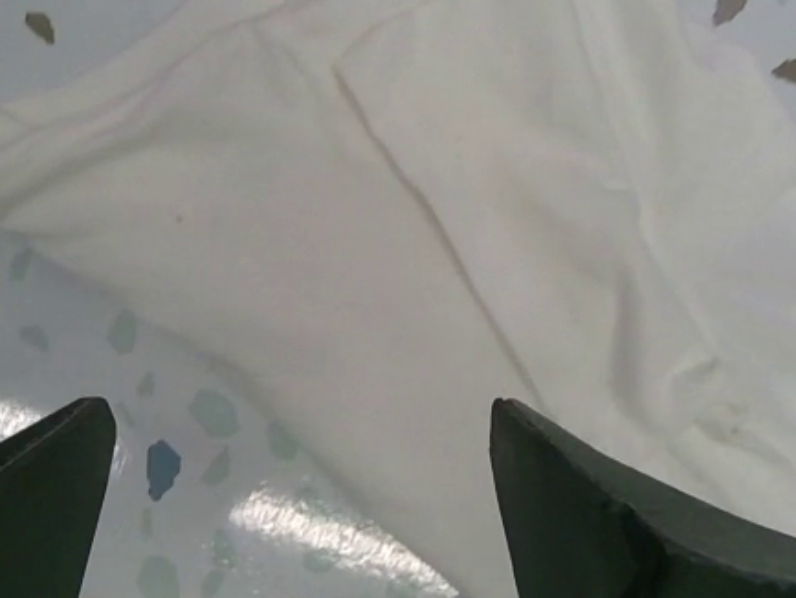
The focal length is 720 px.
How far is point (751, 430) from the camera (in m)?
0.289
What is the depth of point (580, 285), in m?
0.277
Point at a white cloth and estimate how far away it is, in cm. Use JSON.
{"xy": [433, 189], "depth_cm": 26.8}
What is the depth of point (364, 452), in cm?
26.9
